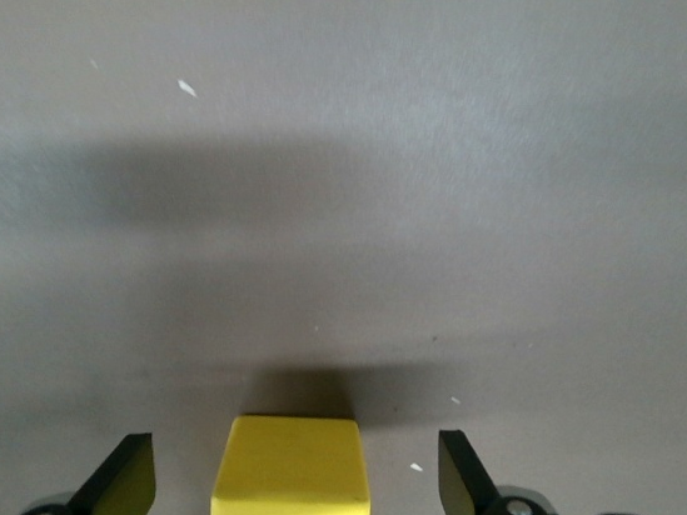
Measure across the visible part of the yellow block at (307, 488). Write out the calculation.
Physical span ≈ 4.9 cm
Opposite edges: (214, 488), (368, 488)
Span in the image = 368 − 214 = 154 px
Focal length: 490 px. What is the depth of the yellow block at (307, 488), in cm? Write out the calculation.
Depth = focal length × physical span ÷ span in the image = 490 × 4.9 ÷ 154 = 15.6 cm
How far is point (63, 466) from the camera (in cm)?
19.2
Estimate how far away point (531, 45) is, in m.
0.164
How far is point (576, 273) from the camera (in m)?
0.182
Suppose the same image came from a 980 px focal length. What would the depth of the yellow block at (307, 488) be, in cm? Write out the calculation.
Depth = focal length × physical span ÷ span in the image = 980 × 4.9 ÷ 154 = 31.2 cm
